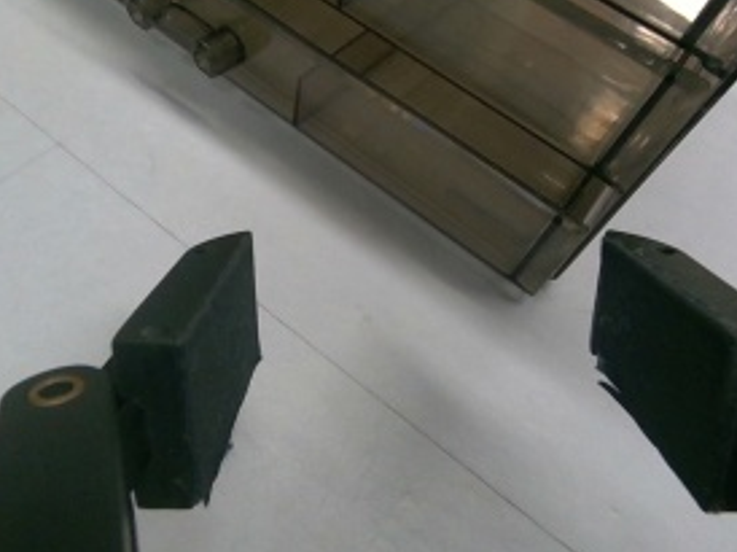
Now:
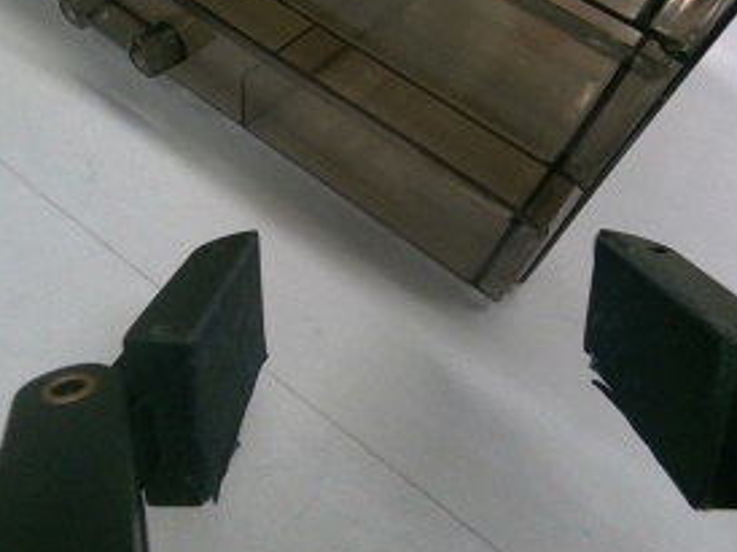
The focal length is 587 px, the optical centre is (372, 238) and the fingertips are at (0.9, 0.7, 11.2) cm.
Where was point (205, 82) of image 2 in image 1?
[257, 82]
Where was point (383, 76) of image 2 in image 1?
[427, 78]
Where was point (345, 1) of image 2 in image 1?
[395, 7]
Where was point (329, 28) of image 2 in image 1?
[380, 33]
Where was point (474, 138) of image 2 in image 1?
[517, 141]
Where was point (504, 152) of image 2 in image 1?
[545, 154]
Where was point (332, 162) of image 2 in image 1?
[377, 161]
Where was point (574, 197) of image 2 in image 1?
[610, 199]
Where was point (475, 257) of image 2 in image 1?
[514, 253]
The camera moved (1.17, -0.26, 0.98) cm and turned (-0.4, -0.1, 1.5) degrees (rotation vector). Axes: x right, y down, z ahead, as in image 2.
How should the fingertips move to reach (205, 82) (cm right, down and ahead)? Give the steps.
Match in image 1: (257, 82)
Lens distortion: small
With the camera's turn undone = (257, 82) rotated by (0.4, 0.1, -1.5) degrees = (254, 81)
Parallax in x = 254 - 205 = 49 px
Pixels from centre = 254 - 372 = -118 px
Depth = (focal length × move right - pixels from centre × move ahead) / parallax = (587 × 1.17 - (-118) × 0.98) / 49 = (686.79 - (-115.64)) / 49 = 802.43 / 49 = 16.4 cm
Right of the camera = (x - centre x) × depth / focal length = (205 - 372) × 16.4 / 587 = -4.7 cm
Down from the camera = (y - centre y) × depth / focal length = (82 - 238) × 16.4 / 587 = -4.4 cm
Offset = (right, down, depth) - fingertips = (-4.7, -4.4, 16.4) - (0.9, 0.7, 11.2) = (-5.6, -5.1, 5.2) cm
Between the fingers? no
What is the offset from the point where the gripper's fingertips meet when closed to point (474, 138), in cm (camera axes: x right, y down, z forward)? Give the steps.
Match in image 1: (517, 141)
Lens distortion: small
With the camera's turn undone = (517, 141) rotated by (0.4, 0.1, -1.5) degrees = (516, 133)
Parallax in x = 516 - 474 = 42 px
Pixels from centre = 516 - 372 = 144 px
Depth = (focal length × move right - pixels from centre × move ahead) / parallax = (587 × 1.17 - 144 × 0.98) / 42 = (686.79 - 141.12) / 42 = 545.67 / 42 = 13.0 cm
Right of the camera = (x - centre x) × depth / focal length = (474 - 372) × 13.0 / 587 = 2.3 cm
Down from the camera = (y - centre y) × depth / focal length = (138 - 238) × 13.0 / 587 = -2.2 cm
Offset = (right, down, depth) - fingertips = (2.3, -2.2, 13.0) - (0.9, 0.7, 11.2) = (1.4, -2.9, 1.8) cm
Between the fingers? no
